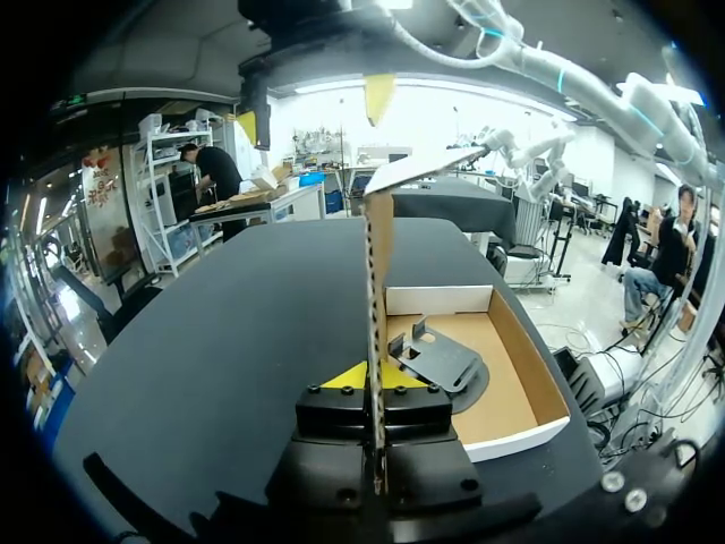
<question>Estimate the camera's range to the spot at pixel (495, 100). Measure in m. Just the number.</question>
<answer>3.326</answer>
<question>Estimate how far the spot at pixel (297, 473) lies from the spot at pixel (400, 298) in the physical scene. Measure in m. Just the number.</question>
<answer>0.254</answer>
<question>From where this photo was taken, how far away is the spot at pixel (301, 270)? Measure in m. Just the number.</question>
<answer>0.437</answer>
<question>Tell me if the spot at pixel (222, 213) is beyond 1.9 metres from the camera. Write 1 for yes and 0 for no.</question>
<answer>0</answer>
<question>Could you estimate how far the spot at pixel (297, 473) is from the camera? Measure in m. Just the number.</question>
<answer>0.048</answer>
